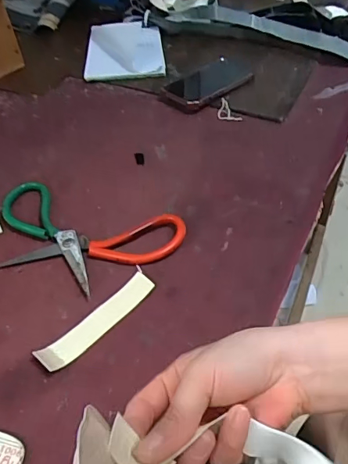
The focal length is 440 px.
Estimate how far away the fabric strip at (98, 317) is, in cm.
40.9
